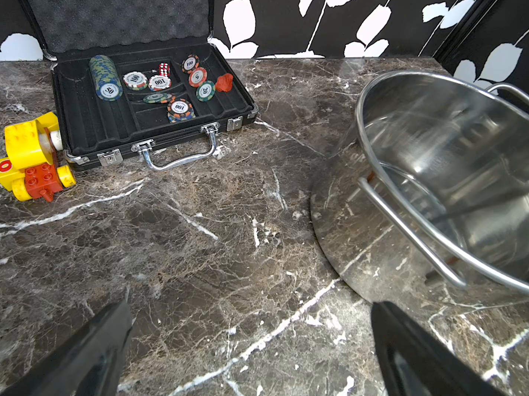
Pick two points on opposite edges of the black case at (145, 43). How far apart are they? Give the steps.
Actual span ≈ 29.8 cm
Edges: (51, 70), (213, 24)
Span in the image = √((213 - 51)² + (70 - 24)²) = 168 px
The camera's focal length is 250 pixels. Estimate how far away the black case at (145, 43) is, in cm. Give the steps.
Distance from the camera = focal length · actual span / span in the image = 250 · 29.8 / 168 = 44.3 cm
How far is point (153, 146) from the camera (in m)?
0.38
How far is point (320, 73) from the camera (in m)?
0.59
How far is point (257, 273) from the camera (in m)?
0.32
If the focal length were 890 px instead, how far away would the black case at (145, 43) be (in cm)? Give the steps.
Distance from the camera = focal length · actual span / span in the image = 890 · 29.8 / 168 = 157.9 cm
